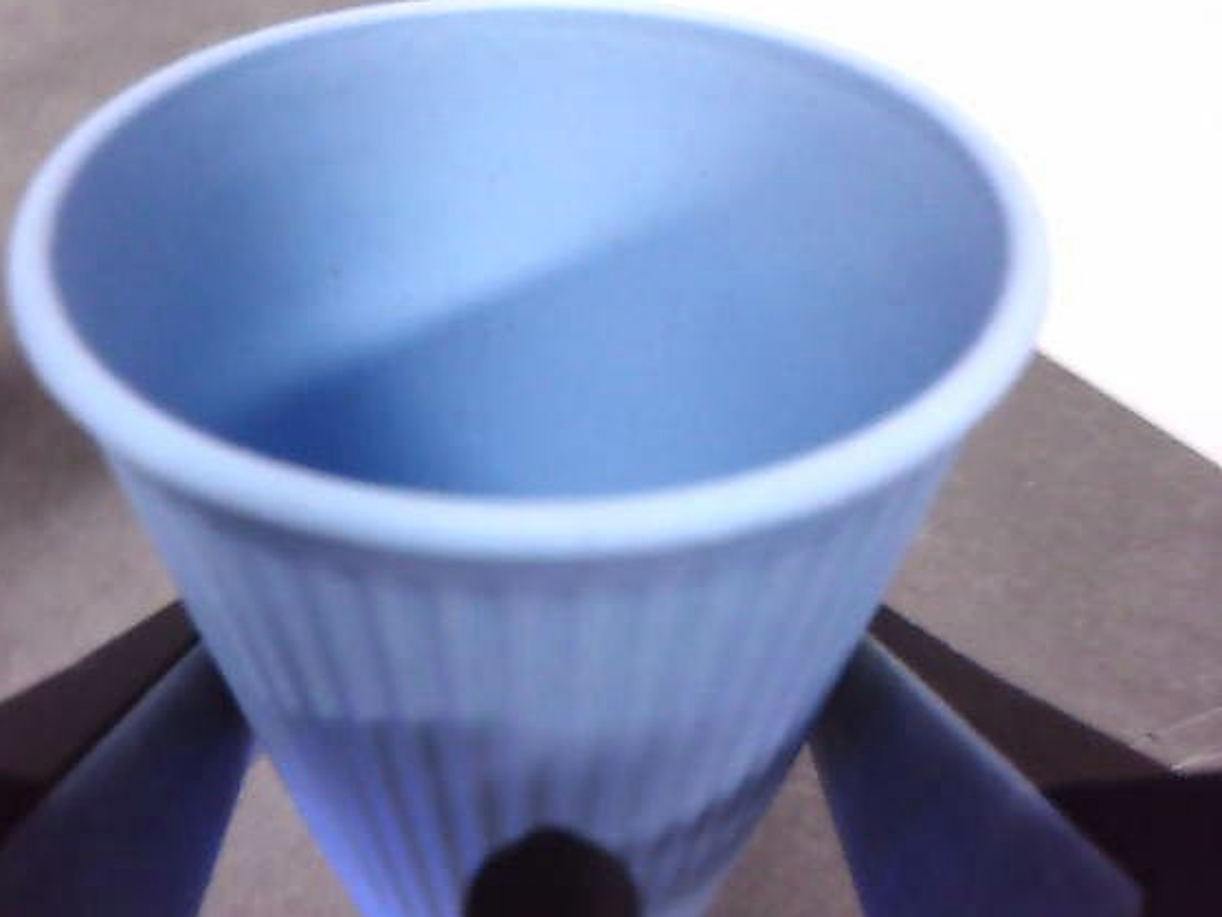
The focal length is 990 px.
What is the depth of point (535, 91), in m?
0.108
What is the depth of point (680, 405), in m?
0.119
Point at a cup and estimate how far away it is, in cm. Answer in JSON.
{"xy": [530, 359], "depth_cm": 12.4}
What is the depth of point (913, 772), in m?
0.086
